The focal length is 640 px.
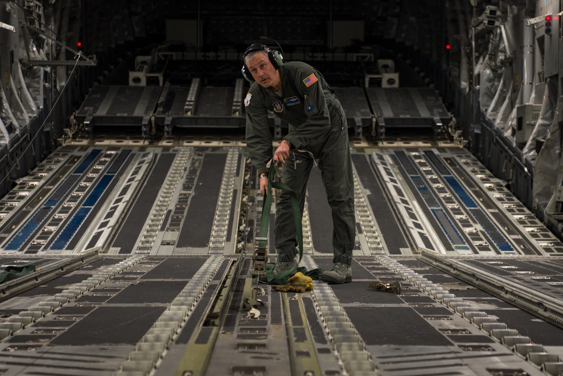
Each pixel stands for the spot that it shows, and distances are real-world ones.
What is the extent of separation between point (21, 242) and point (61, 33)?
5.84 m

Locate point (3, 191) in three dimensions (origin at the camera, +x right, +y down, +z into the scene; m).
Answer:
(-3.89, 0.04, 8.98)

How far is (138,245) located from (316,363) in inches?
211

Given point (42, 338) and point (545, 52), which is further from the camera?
point (545, 52)

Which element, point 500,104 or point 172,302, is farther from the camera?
point 500,104

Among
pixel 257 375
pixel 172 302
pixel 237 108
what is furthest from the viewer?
pixel 237 108

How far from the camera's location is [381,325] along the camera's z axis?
2.84 metres

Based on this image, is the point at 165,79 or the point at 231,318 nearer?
the point at 231,318

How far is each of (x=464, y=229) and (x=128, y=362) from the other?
6472 mm

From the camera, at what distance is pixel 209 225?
309 inches

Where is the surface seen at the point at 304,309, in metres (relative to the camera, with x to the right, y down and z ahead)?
(0.11, 0.59, 3.15)

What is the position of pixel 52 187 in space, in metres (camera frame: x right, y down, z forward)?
(-3.32, -0.01, 9.34)

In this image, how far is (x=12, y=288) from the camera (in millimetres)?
3806

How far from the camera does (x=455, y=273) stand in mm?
4848

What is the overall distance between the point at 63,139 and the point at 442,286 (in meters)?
9.02

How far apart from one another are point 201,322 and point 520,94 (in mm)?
7810

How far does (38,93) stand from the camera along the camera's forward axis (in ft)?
35.3

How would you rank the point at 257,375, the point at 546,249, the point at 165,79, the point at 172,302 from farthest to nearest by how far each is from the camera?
the point at 165,79
the point at 546,249
the point at 172,302
the point at 257,375

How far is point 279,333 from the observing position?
8.65ft

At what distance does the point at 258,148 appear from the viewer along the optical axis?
160 inches

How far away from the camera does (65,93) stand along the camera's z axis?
11976 millimetres

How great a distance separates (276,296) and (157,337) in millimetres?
1170

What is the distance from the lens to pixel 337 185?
422cm
